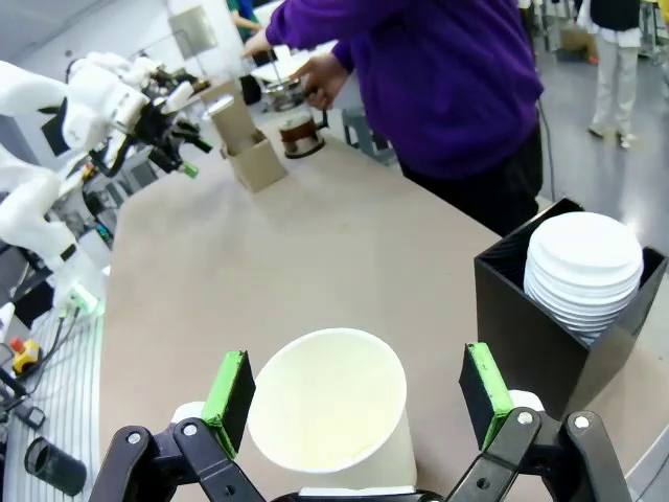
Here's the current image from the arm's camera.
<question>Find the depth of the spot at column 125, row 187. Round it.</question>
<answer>about 224 centimeters</answer>
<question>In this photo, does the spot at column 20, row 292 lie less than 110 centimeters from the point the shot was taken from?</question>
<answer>no</answer>
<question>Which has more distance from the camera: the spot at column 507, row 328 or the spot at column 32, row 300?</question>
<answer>the spot at column 32, row 300</answer>
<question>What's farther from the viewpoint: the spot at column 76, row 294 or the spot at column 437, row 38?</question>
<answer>the spot at column 76, row 294</answer>
